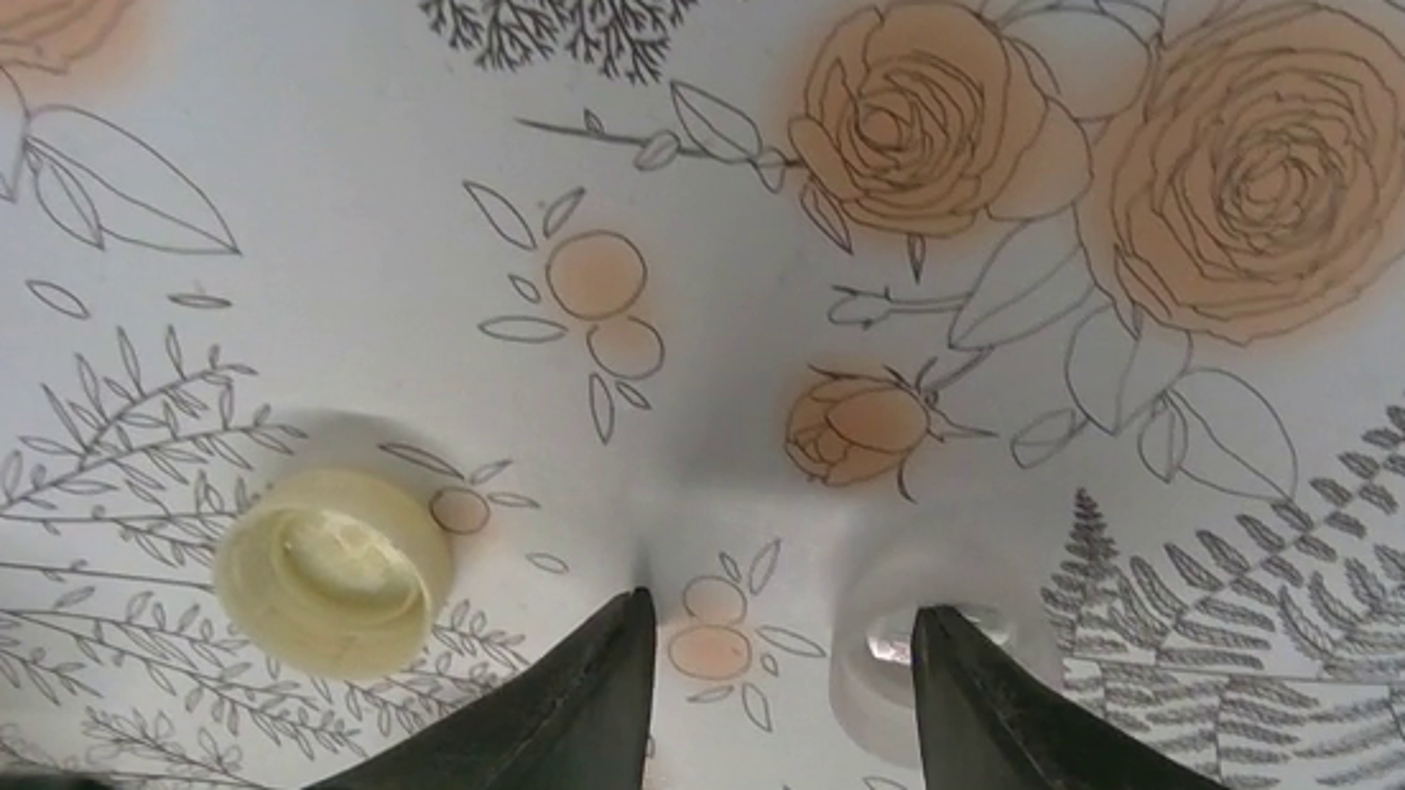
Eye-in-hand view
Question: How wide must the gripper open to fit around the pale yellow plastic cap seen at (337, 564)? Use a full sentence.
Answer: The real width of the pale yellow plastic cap seen at (337, 564) is roughly 2.9 cm.

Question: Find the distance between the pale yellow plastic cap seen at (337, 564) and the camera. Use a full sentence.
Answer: Seen from the camera, the pale yellow plastic cap seen at (337, 564) lies at a depth of 14.9 cm.

